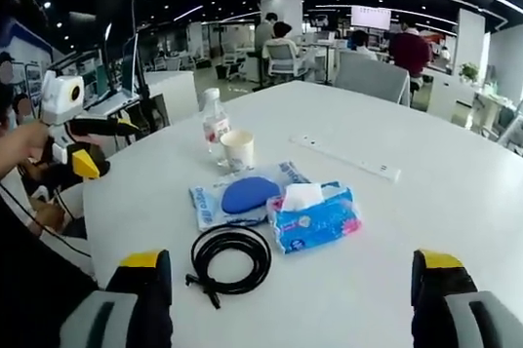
**Which side of the white power strip, right or left from the camera's view, can a gripper come in from sideways with no risk of bumping the paper cup?**
right

**Would a gripper entering from the left border of the photo reach the white power strip sooner than one entering from the right border?**
no

**Suppose a depth sensor read the white power strip as exactly as far away as the blue tissue pack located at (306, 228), and the reading for the blue tissue pack was accurate. Was the reading for the white power strip too high or too low?**
too low

**Suppose the bottle located at (216, 123) slid a tiny bit left within the picture. Would its on-screen distance from the blue tissue pack grow?**
yes

**If a caption for this image read 'the blue tissue pack is on the right, the bottle located at (216, 123) is on the left', would the caption contain an error?**
no

